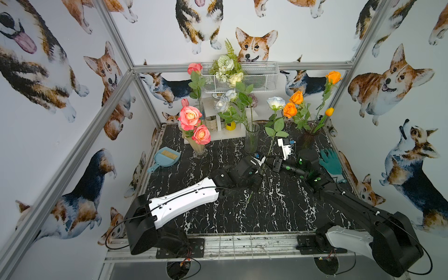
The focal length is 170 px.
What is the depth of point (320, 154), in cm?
106.0
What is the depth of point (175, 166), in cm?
102.8
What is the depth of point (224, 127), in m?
1.185
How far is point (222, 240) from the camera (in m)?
0.784
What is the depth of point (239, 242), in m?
0.774
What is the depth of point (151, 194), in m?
0.914
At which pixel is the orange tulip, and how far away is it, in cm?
(329, 111), 85.7 cm
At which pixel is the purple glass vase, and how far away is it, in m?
(309, 135), 0.918 m
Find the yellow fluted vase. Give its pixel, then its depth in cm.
(199, 152), 104.0 cm
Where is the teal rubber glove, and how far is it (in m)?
(329, 156), 1.037 m
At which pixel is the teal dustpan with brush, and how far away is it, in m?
(165, 156), 1.046 m
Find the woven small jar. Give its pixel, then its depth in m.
(211, 122), 1.136 m
